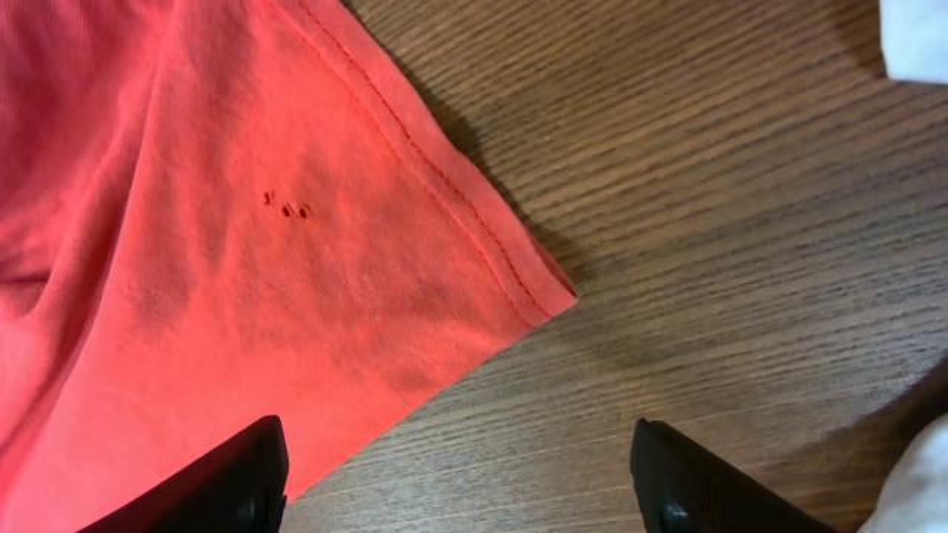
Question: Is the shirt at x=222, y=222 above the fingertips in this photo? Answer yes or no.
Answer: Yes.

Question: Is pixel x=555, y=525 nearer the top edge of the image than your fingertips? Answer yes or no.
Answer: No.

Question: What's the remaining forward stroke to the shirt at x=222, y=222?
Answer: Something like 7.9 cm.

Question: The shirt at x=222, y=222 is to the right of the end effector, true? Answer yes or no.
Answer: No.

